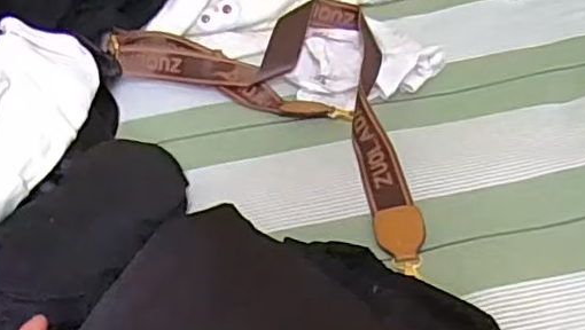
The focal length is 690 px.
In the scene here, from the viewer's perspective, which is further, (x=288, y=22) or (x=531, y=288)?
(x=288, y=22)

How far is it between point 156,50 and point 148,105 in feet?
0.20

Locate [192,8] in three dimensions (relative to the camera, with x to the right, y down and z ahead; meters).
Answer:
(-0.120, -0.187, 0.833)

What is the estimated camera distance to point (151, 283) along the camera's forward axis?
0.44 m

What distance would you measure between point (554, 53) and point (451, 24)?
0.438 ft

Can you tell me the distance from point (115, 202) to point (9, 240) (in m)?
0.09

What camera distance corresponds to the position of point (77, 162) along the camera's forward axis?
61.9 centimetres

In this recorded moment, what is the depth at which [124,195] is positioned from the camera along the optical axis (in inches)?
22.78

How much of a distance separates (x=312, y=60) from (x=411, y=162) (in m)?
0.20

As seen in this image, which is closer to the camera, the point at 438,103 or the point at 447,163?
the point at 447,163

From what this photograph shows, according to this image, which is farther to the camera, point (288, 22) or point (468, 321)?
point (288, 22)

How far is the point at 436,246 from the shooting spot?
22.13 inches

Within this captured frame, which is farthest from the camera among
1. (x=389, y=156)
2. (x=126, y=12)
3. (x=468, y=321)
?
(x=126, y=12)

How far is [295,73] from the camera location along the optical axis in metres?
0.77

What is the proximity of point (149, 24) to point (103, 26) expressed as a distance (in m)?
0.05

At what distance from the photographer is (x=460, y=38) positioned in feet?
2.73

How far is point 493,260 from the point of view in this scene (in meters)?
0.55

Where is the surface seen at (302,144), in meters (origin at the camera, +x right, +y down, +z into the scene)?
(0.010, -0.020, 0.694)

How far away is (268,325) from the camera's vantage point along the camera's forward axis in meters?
0.41

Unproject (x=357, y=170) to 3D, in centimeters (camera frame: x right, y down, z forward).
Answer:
(6.1, 0.5, 65.2)

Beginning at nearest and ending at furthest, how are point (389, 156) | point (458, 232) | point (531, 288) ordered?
1. point (531, 288)
2. point (458, 232)
3. point (389, 156)

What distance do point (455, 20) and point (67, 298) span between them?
59.0 cm

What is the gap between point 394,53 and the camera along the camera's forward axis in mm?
744
